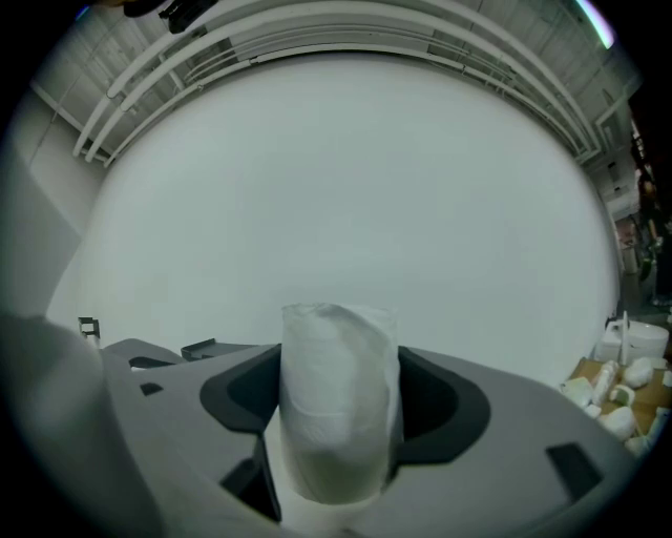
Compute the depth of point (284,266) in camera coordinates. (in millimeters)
270 millimeters
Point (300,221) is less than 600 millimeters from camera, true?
yes
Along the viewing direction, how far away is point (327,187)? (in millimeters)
289 millimeters
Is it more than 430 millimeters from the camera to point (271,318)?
no
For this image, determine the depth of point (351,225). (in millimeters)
275 millimeters
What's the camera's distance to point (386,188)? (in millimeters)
284 millimeters
